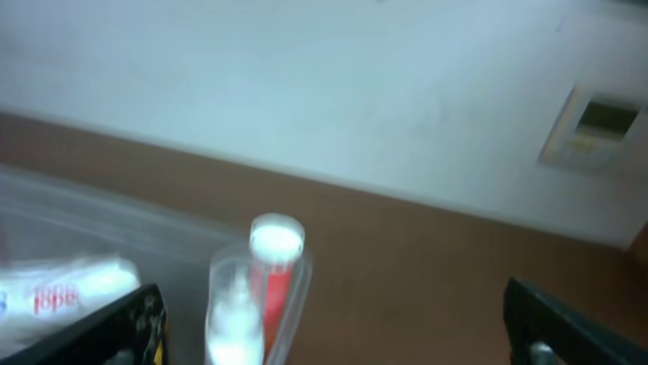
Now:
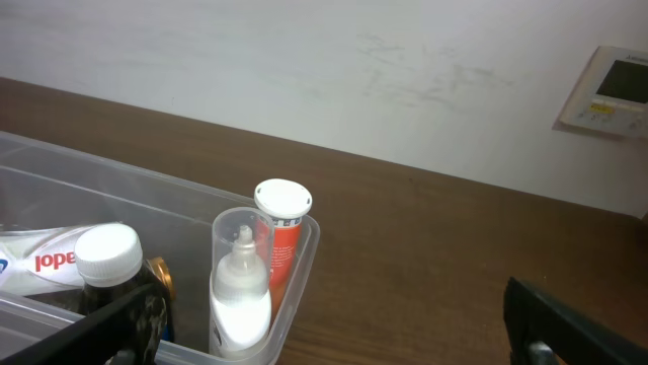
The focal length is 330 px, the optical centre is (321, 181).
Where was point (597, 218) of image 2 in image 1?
[585, 249]
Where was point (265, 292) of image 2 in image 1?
[258, 334]
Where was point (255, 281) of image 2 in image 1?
[248, 325]
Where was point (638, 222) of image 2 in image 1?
[624, 254]
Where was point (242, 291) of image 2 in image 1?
[236, 333]
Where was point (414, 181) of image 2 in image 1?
[406, 214]
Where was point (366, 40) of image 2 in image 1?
[357, 80]
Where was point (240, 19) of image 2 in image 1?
[238, 60]
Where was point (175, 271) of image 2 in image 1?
[171, 309]
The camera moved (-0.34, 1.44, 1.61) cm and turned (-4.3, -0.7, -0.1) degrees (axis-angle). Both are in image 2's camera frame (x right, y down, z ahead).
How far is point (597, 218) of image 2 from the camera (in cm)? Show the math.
Match in image 1: (585, 249)
Lens distortion: small
Corrected for the turn = (585, 249) rotated by (4.3, 0.7, 0.1) degrees = (588, 225)
Shift in x = 588 - 597 = -9 px, too small to triangulate
Depth ≈ 59.1 cm
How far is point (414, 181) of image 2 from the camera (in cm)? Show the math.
Match in image 1: (406, 214)
Lens distortion: small
Corrected for the turn = (406, 214) rotated by (4.3, 0.7, 0.1) degrees = (410, 189)
Shift in y = 189 - 181 = 8 px, too small to triangulate
Depth ≈ 57.6 cm
